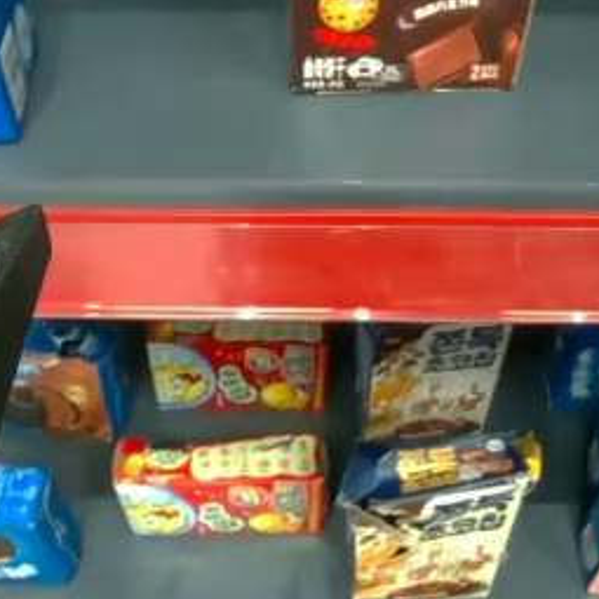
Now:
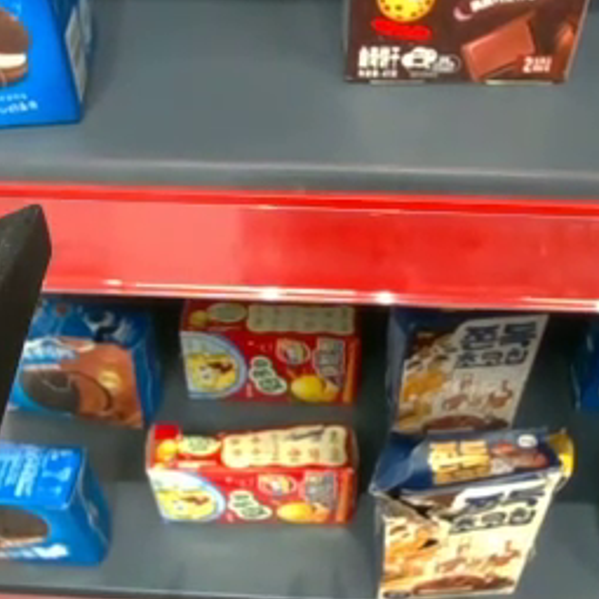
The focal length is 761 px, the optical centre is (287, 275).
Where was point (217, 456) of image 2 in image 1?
[185, 469]
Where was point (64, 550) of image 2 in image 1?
[33, 570]
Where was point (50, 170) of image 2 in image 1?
out of view
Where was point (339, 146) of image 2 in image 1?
[283, 161]
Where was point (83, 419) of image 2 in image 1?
[51, 434]
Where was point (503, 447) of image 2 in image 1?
[472, 452]
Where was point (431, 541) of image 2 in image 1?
[402, 549]
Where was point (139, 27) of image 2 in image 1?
[82, 40]
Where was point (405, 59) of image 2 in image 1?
[350, 69]
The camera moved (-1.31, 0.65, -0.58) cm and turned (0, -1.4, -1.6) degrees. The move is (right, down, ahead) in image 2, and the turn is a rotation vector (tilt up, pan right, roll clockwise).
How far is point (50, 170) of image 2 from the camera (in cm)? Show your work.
Same point in image 1: out of view, so can't triangulate
Estimated depth ~ 28.2 cm
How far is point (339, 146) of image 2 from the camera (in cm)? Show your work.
Same point in image 1: (283, 161)
Lens distortion: small
Without the rotation = (283, 161) rotated by (0, 1.4, 1.6) degrees = (305, 161)
Parallax in x = 305 - 339 = -34 px
Pixels from centre = 305 - 287 = 18 px
Depth = (focal length * move right - pixels from centre * move ahead) / parallax = (761 * (-1.31) - 18 * (-0.58)) / (-34) = (-996.91 - (-10.44)) / (-34) = -986.47 / (-34) = 29.0 cm
